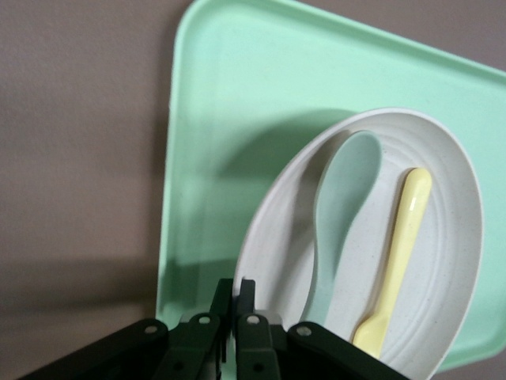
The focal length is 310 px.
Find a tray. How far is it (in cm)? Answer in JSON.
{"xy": [269, 71], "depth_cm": 16.5}
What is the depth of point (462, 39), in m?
0.220
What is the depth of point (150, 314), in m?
0.174
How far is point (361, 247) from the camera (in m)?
0.201
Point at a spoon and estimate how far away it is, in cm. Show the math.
Location: (350, 173)
Edge pixels: (311, 280), (366, 130)
Apparent span = √((366 − 311)² + (280 − 130)²) = 160 px
Real span ≈ 8.9 cm
Distance = focal length × real span ÷ apparent span = 310 × 8.9 ÷ 160 = 17.2 cm
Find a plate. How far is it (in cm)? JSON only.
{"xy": [277, 257], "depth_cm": 17.3}
